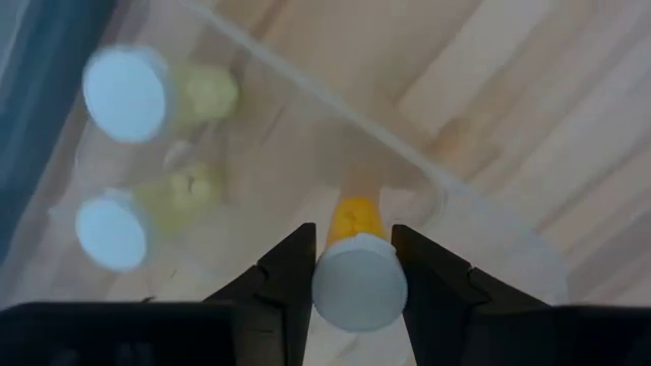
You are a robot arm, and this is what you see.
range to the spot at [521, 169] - 14.0 cm
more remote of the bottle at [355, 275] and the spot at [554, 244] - the spot at [554, 244]
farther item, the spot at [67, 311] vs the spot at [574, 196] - the spot at [574, 196]
